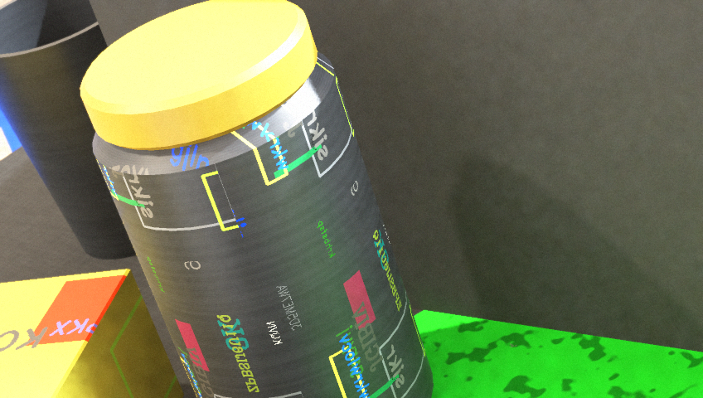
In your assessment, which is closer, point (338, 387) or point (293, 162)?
point (293, 162)

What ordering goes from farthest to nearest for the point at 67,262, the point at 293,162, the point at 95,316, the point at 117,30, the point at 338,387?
the point at 67,262 > the point at 117,30 > the point at 95,316 > the point at 338,387 > the point at 293,162

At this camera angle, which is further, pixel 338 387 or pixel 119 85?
pixel 338 387

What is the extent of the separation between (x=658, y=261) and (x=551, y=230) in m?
0.037

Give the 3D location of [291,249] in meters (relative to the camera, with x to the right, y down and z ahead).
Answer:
(-0.017, 0.014, 0.445)

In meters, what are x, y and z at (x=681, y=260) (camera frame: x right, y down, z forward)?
(0.101, 0.019, 0.476)

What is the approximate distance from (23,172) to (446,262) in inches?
11.65

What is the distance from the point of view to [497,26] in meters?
0.464

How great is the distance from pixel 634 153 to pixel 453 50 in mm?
64

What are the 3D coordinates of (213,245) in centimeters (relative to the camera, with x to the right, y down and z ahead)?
(-3.9, 1.3, 44.1)

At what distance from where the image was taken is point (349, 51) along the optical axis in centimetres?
50.5

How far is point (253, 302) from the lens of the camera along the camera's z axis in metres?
0.450

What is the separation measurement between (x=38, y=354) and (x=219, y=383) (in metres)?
0.064

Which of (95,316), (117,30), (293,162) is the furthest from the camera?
(117,30)

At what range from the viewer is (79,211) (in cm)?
64.3

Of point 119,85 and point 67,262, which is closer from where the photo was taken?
point 119,85

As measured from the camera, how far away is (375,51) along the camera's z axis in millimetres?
498

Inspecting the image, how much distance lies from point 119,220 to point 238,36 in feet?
0.700

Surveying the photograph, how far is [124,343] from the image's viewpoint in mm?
518

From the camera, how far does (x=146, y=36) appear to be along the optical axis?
46.8 cm

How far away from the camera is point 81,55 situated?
600mm

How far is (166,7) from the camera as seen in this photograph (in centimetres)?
54.2

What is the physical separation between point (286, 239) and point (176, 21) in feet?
0.259
